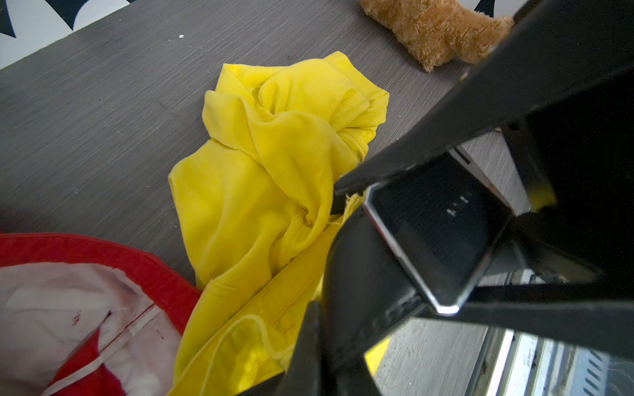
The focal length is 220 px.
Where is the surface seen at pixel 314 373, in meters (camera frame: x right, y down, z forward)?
(-0.002, 0.046, 0.059)

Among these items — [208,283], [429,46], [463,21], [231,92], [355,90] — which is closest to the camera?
[208,283]

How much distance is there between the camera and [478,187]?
3.17 inches

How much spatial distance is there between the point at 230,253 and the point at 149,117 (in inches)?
9.47

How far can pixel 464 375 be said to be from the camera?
0.256 m

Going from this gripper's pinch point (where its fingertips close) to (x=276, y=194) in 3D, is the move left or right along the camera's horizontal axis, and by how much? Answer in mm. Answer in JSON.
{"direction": "left", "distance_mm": 48}

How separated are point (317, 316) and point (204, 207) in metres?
0.174

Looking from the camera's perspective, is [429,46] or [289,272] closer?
[289,272]

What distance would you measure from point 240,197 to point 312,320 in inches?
6.34

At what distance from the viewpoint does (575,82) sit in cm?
4.3

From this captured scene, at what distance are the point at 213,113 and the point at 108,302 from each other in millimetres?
196

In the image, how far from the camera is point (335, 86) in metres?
0.278

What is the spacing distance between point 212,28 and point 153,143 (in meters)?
0.219

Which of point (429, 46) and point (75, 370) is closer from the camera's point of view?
point (75, 370)

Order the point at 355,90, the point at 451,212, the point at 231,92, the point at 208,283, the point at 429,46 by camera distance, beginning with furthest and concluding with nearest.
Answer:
the point at 429,46 → the point at 355,90 → the point at 231,92 → the point at 208,283 → the point at 451,212

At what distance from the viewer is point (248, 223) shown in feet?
0.692

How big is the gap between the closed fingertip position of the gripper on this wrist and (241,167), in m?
0.171

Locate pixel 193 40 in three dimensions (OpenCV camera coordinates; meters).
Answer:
(-0.211, -0.230, 0.362)

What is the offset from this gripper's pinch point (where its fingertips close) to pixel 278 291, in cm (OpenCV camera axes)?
(-3.7, 2.8, 8.8)

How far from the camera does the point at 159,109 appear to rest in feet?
1.021

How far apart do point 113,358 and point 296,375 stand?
244mm

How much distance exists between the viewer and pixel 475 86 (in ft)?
0.177

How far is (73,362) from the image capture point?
18.8cm

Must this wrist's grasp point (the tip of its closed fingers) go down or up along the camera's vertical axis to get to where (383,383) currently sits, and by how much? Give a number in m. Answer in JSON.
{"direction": "down", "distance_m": 0.146}

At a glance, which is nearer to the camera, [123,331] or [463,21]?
[123,331]

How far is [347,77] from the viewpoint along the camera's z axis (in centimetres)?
31.3

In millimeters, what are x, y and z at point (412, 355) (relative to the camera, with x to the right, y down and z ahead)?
(102, 177, 253)
